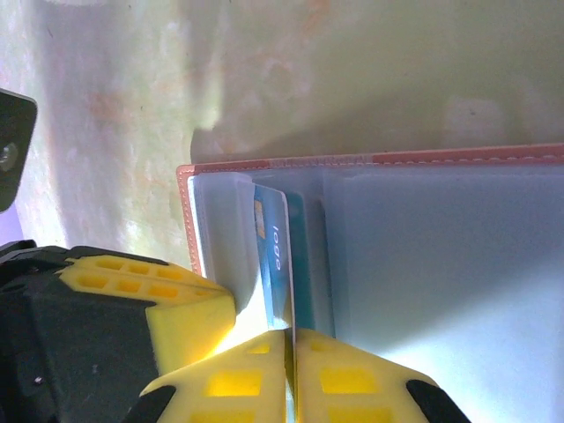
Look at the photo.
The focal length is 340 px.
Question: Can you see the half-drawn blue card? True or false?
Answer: True.

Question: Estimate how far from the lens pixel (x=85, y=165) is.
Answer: Roughly 25.7cm.

